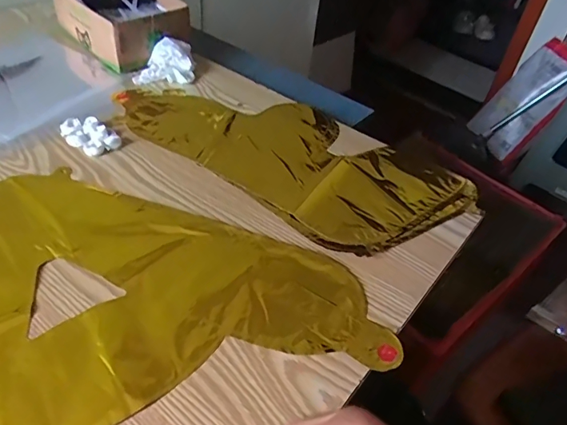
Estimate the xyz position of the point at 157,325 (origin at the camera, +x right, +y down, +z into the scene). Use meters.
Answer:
(-0.098, 0.088, 0.357)

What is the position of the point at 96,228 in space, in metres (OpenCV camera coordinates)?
(-0.174, 0.015, 0.427)

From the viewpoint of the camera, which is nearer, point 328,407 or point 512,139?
point 328,407

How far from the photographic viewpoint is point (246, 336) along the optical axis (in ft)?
1.179

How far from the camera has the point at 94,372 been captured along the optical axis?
324 millimetres

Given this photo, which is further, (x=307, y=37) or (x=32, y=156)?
(x=307, y=37)

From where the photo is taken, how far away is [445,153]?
3.526 ft

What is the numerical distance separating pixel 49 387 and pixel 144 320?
7.7 cm

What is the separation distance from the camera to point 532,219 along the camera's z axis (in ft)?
3.176

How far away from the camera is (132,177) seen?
1.605 ft

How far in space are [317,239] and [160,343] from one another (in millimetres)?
173

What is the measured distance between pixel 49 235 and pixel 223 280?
0.545 feet

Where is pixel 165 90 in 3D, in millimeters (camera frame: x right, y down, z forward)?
(-162, -168, 634)

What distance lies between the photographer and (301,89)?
0.741m

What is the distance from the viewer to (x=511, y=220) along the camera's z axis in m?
1.002

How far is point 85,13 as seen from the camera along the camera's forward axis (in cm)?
64.0

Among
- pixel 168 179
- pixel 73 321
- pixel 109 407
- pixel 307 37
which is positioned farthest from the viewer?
pixel 307 37

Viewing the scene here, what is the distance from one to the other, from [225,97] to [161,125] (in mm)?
110

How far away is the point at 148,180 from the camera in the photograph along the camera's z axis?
0.488 meters

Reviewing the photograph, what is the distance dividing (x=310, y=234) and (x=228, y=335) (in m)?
0.135

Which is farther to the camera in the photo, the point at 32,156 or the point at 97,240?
the point at 32,156

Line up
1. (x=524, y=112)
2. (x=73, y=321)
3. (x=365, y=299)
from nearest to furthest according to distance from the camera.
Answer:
1. (x=73, y=321)
2. (x=365, y=299)
3. (x=524, y=112)

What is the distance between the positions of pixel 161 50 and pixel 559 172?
5.409 feet
